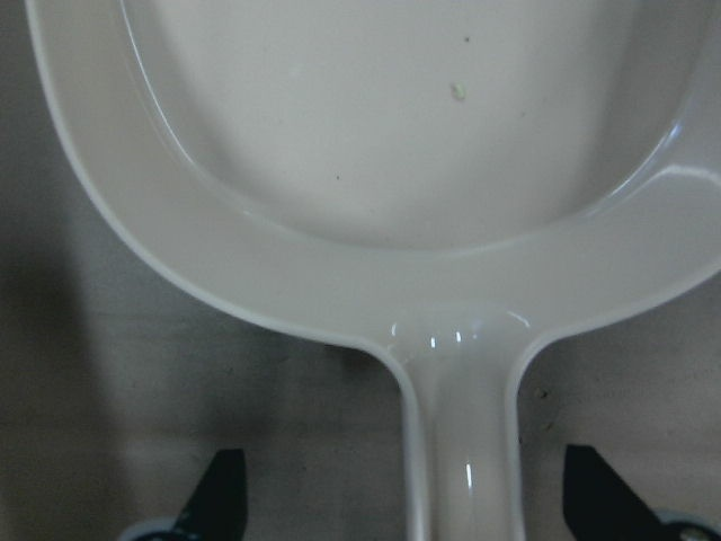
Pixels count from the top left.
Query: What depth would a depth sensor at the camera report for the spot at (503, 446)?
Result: 141 mm
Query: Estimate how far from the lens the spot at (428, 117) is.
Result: 187 mm
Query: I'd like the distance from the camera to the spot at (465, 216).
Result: 193 mm
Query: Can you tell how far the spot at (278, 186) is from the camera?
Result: 193 mm
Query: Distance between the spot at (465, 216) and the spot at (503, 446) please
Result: 85 mm
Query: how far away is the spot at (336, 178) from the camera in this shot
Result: 192 mm
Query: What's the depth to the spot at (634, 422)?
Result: 211 mm
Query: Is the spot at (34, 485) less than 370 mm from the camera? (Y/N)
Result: Y
